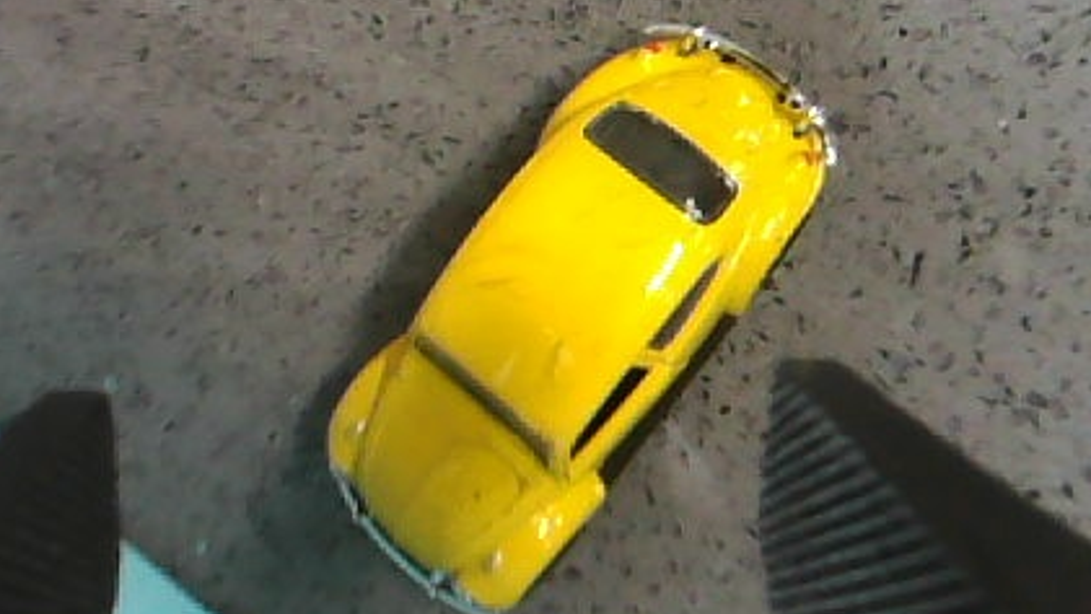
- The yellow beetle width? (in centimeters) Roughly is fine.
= 4
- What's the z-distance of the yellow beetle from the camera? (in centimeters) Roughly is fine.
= 20
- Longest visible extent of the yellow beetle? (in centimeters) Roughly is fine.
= 11
